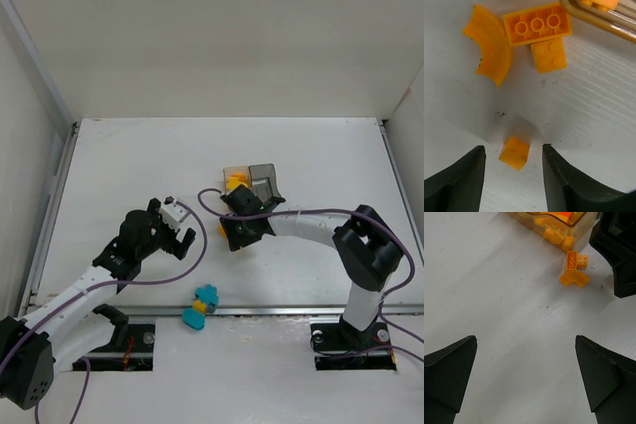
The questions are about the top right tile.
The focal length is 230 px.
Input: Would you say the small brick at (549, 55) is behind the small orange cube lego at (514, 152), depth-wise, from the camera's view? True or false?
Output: False
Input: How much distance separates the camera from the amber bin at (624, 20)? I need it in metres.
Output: 0.118 metres
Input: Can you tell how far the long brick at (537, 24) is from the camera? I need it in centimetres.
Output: 11.6 centimetres
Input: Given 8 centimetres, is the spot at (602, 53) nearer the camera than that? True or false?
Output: False
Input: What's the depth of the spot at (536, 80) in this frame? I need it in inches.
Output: 5.4 inches
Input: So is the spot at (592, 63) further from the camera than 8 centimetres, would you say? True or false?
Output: True
